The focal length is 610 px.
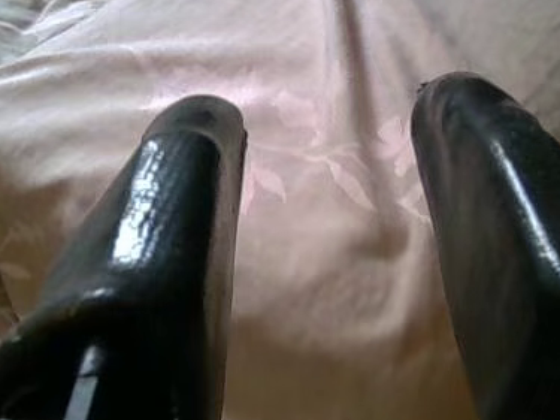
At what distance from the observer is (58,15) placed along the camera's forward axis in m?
0.614

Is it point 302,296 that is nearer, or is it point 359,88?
point 302,296

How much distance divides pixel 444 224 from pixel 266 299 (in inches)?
6.47

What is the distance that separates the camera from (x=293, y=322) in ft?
0.780

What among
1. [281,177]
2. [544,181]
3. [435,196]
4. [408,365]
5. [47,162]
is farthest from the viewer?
[47,162]

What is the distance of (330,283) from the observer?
0.235 m

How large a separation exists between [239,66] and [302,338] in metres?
0.180

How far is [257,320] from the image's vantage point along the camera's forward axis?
0.247 m

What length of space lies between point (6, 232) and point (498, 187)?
0.340 m

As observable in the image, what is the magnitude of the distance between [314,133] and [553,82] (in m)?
0.124

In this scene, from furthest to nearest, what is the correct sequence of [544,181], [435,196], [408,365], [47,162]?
[47,162]
[408,365]
[435,196]
[544,181]

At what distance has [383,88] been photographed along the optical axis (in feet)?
0.974

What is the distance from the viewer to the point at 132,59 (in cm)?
36.6

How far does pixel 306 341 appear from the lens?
9.20 inches

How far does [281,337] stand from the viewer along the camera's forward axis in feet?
0.789

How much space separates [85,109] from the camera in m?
0.344

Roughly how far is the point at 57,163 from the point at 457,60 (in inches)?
8.50

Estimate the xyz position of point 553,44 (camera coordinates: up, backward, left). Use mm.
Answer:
(89, -313, -147)

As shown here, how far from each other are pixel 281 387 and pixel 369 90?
14.9cm

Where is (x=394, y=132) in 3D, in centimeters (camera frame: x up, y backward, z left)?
(3.5, -27.2, -5.3)

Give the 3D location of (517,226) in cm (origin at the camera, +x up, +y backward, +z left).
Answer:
(-0.2, -6.2, -2.5)

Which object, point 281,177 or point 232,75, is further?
point 232,75

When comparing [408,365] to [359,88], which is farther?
[359,88]
